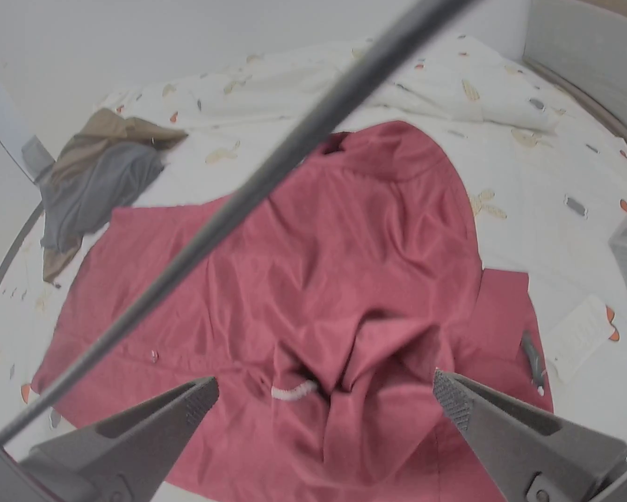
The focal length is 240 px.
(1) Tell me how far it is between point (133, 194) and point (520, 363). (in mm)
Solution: 673 millimetres.
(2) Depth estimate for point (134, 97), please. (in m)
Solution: 0.795 metres.
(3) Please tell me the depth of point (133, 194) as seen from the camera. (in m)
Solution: 0.446 metres.
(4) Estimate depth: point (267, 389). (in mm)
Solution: 189 millimetres.
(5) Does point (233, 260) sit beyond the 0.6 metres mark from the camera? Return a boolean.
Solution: False
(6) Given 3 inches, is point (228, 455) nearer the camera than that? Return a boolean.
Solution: False
